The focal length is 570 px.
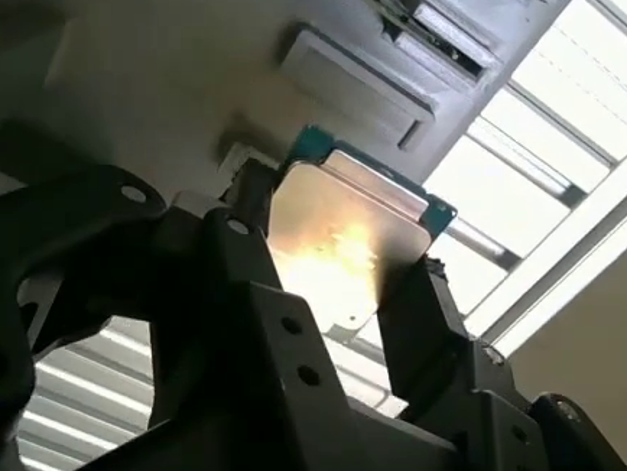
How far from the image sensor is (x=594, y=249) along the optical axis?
259 millimetres

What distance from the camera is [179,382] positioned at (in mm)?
94

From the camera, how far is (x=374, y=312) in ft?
0.516

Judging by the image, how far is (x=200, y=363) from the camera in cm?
9.1

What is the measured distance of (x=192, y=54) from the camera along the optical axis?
0.209m

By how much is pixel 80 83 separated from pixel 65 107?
0.039ft

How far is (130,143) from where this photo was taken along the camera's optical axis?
226mm

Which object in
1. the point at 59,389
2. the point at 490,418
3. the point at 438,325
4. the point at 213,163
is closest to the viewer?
the point at 490,418

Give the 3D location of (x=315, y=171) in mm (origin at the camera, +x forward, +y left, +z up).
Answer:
(134, -1, 15)

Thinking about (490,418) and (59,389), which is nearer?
(490,418)

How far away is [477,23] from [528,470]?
0.538 feet

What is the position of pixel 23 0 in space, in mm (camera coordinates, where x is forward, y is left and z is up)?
(200, 100, 81)

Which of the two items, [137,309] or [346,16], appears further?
[346,16]

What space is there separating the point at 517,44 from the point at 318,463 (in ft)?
0.610

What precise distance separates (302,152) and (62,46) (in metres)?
0.124

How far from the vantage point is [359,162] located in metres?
0.135

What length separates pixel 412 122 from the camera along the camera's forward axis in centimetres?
21.4

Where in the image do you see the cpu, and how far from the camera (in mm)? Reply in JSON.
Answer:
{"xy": [343, 242], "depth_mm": 143}
